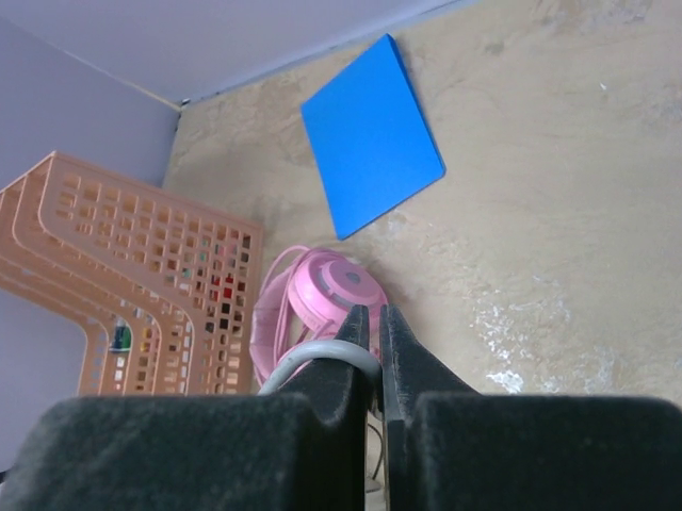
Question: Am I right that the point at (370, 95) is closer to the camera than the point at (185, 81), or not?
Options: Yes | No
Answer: Yes

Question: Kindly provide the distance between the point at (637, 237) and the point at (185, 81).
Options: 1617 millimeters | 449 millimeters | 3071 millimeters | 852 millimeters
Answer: 852 millimeters

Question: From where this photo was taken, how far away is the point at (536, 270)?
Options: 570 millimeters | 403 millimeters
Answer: 403 millimeters

